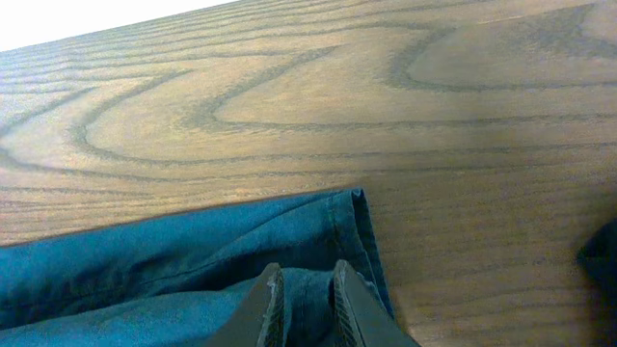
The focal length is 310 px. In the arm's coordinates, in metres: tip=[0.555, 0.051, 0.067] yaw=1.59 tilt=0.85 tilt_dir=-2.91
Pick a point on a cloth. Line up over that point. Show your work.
Cloth: at (142, 283)
Going straight down, the gripper lands at: (339, 293)
Error right in the picture ~ -0.114 m
Error up in the picture ~ 0.005 m
Picture right, in the arm's axes = (cos(yaw), sin(yaw)) = (cos(1.59), sin(1.59)) = (-0.019, 1.000)
Picture up, in the arm's axes = (-sin(yaw), cos(yaw)) = (-1.000, -0.019)
Move = error right * picture right + error up * picture up = -0.114 * (-0.019, 1.000) + 0.005 * (-1.000, -0.019) = (-0.003, -0.114) m
New position = tip + move = (0.555, 0.051) + (-0.003, -0.114) = (0.552, -0.063) m
Length of the move = sqrt((-0.003)**2 + (-0.114)**2) = 0.114 m
Already lined up (within 0.02 m)? 0.114 >= 0.02, so no
